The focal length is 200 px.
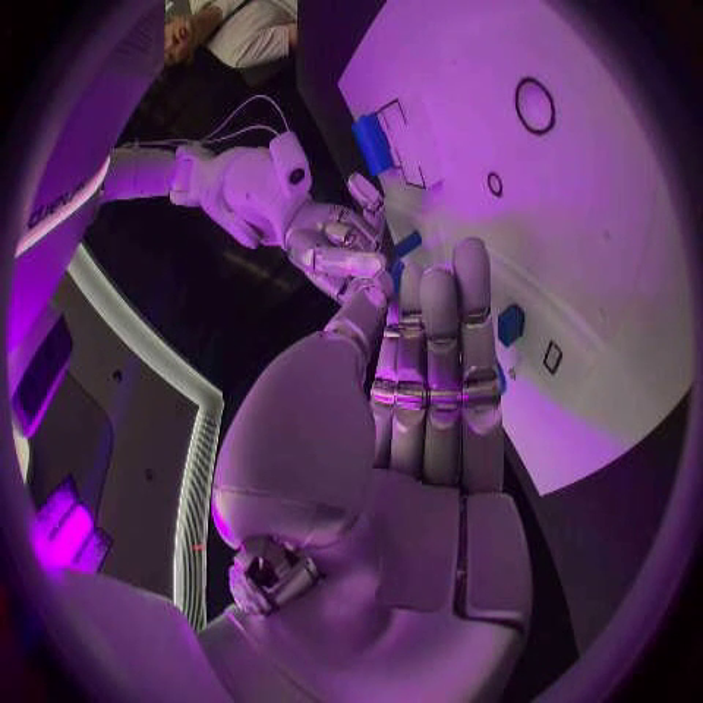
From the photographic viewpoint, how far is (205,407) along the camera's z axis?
4.687 ft

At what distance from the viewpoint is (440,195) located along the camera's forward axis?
15.4 centimetres

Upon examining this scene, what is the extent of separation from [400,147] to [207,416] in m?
1.929

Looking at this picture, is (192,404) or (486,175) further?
(192,404)

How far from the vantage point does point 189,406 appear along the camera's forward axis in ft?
4.217

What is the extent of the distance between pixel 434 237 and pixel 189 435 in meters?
1.806

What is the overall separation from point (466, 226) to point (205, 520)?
1.734 metres

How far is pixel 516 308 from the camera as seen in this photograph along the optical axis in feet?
0.376

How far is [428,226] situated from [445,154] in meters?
0.093

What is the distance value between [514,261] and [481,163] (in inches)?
2.18

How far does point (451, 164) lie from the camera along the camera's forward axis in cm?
11.3

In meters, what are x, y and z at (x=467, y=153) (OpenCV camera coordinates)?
(0.075, -0.104, 0.090)

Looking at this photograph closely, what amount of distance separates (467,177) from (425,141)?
4.4 cm

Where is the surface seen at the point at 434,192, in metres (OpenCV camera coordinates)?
(0.080, -0.125, 0.160)

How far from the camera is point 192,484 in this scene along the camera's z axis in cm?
100.5

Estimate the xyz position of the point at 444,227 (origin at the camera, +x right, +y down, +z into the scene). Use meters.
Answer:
(0.094, -0.102, 0.175)

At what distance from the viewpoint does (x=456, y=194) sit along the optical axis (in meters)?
0.130

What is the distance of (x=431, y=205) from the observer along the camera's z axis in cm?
17.8

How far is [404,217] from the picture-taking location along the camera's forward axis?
0.253m
